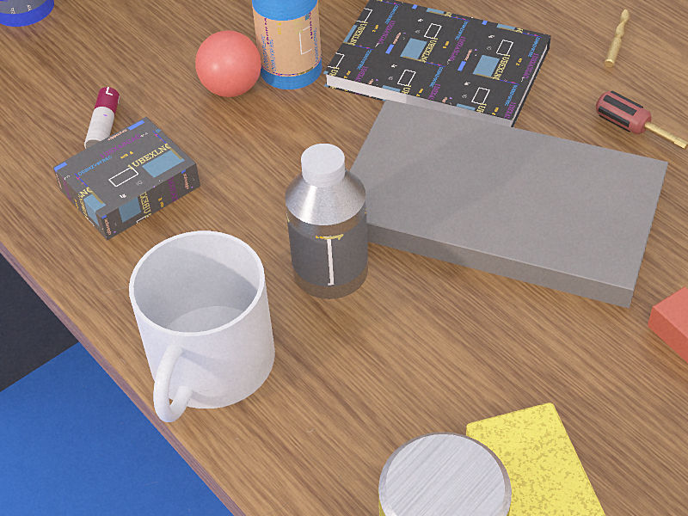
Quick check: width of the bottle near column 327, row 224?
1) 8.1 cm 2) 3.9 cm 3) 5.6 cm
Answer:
3)
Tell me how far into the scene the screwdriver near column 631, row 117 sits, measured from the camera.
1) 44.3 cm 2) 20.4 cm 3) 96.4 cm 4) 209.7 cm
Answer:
3)
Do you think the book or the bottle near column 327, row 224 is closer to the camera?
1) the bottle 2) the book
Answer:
1)
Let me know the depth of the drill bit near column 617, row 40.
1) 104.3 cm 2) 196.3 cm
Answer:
1)
